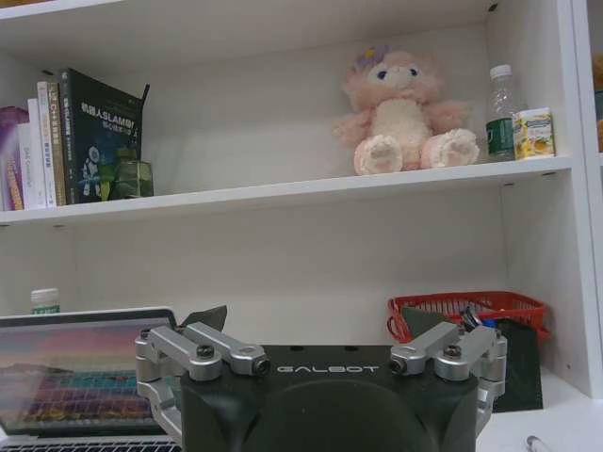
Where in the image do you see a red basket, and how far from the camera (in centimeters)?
[462, 312], 57.5 centimeters

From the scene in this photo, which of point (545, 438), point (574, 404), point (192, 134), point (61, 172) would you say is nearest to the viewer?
point (545, 438)

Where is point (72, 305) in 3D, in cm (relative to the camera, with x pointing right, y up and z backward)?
(-52.0, -17.7, -85.0)

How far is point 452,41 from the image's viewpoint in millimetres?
762

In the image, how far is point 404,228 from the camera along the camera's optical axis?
0.780 m

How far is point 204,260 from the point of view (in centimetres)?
83.4

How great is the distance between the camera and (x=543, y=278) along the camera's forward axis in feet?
2.040

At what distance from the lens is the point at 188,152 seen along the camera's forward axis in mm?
838

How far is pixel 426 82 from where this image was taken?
66.9 centimetres

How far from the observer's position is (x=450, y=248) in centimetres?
77.0

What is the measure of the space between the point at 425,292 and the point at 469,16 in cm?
56.3

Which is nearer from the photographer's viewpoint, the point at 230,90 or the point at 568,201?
the point at 568,201

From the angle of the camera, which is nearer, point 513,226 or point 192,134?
point 513,226

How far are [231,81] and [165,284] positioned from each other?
1.590 feet

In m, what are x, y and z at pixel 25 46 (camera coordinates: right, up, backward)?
(-0.527, 0.356, -0.714)

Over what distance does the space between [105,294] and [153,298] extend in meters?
0.118

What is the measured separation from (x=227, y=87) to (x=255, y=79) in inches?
2.60

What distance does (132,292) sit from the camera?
856 mm
